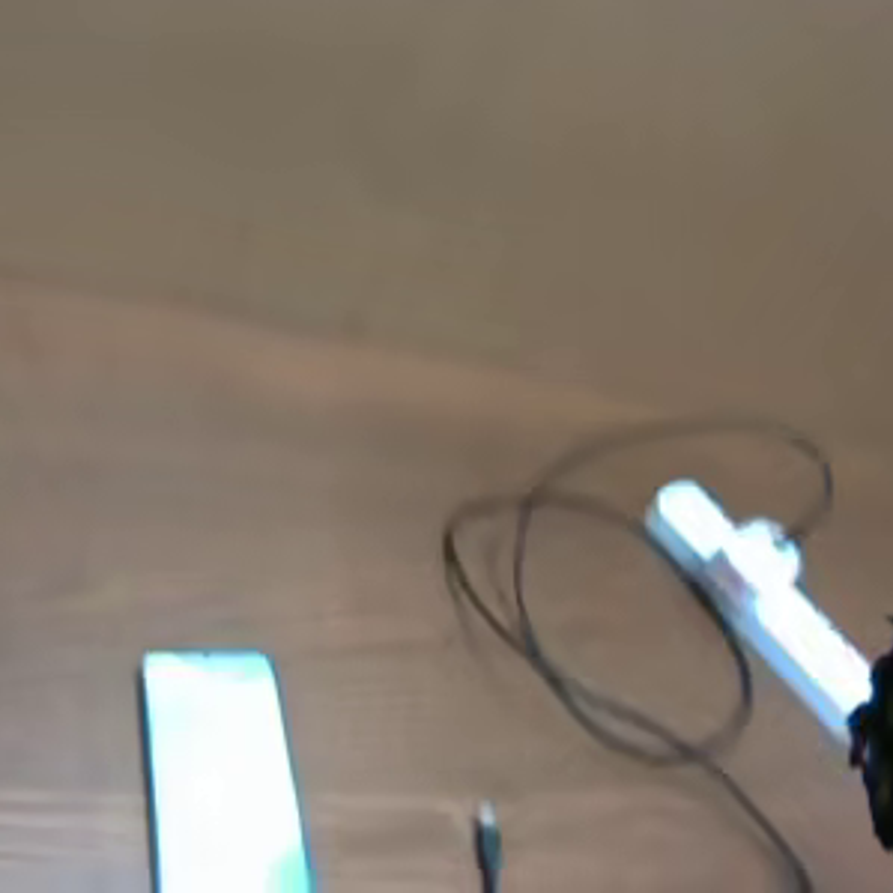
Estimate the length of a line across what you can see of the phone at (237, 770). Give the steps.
Real size ≈ 7.3 cm
Endpoints: (150, 777), (290, 767)
Size in pixels = sqrt((290 - 150)^2 + (777 - 767)^2) = 140 px
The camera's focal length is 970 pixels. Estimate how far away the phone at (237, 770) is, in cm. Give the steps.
Depth = focal length * real size / size in pixels = 970 * 7.3 / 140 = 50.6 cm
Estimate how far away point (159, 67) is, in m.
0.606
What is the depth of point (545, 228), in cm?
75.6
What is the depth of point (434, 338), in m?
0.820
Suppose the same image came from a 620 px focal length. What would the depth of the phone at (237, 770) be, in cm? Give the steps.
Depth = focal length * real size / size in pixels = 620 * 7.3 / 140 = 32.3 cm
